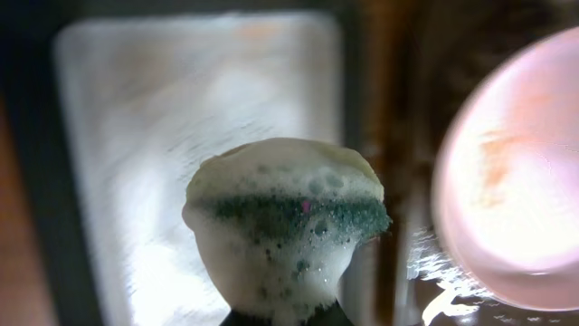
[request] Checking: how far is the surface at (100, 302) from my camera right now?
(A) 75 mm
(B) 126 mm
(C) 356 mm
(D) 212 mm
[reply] D
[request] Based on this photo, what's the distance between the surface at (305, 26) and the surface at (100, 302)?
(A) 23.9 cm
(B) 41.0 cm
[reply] A
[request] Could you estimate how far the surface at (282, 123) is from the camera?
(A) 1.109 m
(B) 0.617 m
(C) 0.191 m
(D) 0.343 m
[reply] C
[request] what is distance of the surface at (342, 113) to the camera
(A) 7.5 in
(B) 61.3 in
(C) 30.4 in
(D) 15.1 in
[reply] A
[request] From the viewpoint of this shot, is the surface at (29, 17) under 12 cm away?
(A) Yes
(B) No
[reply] B
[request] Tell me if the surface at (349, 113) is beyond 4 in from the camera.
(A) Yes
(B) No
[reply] A
